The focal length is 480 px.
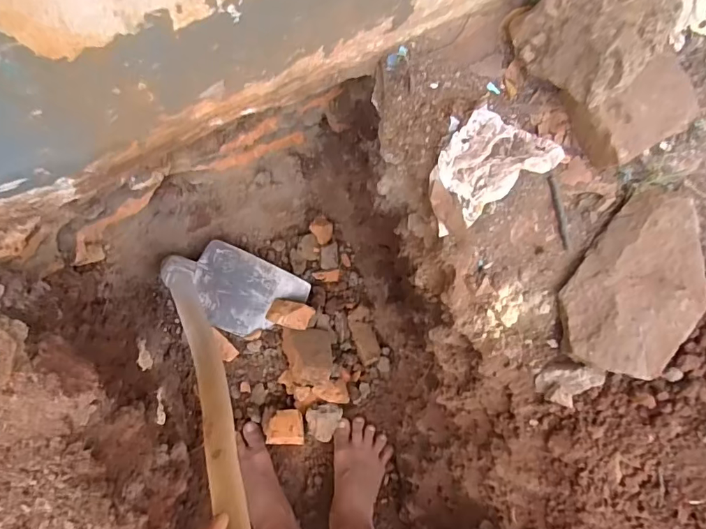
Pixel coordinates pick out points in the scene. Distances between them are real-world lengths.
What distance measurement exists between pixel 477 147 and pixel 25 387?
617 mm

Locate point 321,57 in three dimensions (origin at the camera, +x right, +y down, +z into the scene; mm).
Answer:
(-31, -201, 459)

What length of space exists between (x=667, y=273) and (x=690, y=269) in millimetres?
28

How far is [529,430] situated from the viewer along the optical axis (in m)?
0.688

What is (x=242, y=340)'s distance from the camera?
38.69 inches

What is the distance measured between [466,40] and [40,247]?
0.627 meters

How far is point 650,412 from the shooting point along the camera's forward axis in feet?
2.059

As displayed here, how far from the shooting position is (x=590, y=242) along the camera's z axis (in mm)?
619

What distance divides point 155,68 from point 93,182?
23.0cm

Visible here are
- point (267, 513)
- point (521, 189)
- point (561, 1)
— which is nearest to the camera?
point (561, 1)

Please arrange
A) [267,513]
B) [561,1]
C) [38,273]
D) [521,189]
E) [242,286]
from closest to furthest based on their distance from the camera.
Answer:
[561,1] < [521,189] < [38,273] < [267,513] < [242,286]

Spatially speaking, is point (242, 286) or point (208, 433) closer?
point (208, 433)

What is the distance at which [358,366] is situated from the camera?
1.006 metres

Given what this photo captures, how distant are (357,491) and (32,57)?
0.864m

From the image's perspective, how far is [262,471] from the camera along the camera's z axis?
895 mm

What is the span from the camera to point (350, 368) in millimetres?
1008

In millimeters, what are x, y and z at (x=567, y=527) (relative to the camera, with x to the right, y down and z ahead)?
(289, 357, 670)

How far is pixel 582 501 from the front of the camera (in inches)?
25.85

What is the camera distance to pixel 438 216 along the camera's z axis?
570mm

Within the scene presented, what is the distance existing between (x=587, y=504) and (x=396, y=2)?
656 millimetres

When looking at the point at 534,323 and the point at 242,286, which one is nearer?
the point at 534,323

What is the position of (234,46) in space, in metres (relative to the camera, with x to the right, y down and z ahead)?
(-0.088, -0.162, 0.346)
